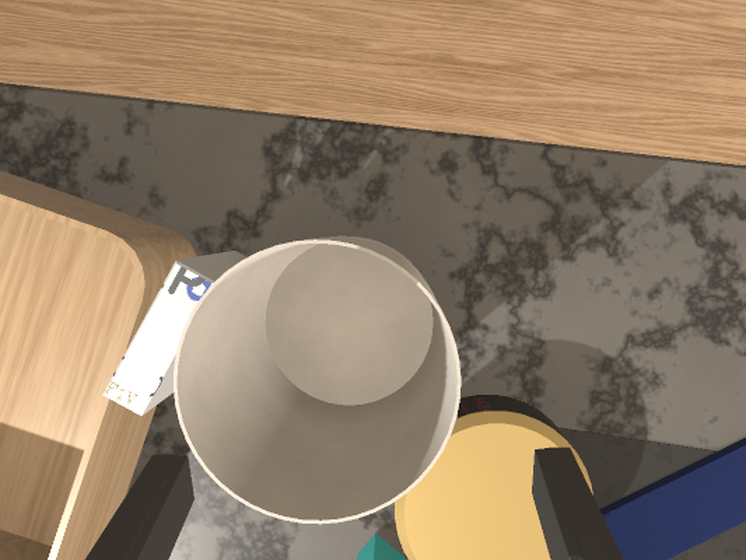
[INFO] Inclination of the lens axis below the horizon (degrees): 84 deg
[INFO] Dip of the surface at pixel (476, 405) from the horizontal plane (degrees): 90 deg
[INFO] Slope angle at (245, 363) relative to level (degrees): 89 deg
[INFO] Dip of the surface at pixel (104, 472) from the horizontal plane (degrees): 90 deg
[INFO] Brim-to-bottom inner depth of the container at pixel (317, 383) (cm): 11 cm
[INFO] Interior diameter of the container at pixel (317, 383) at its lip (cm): 8 cm
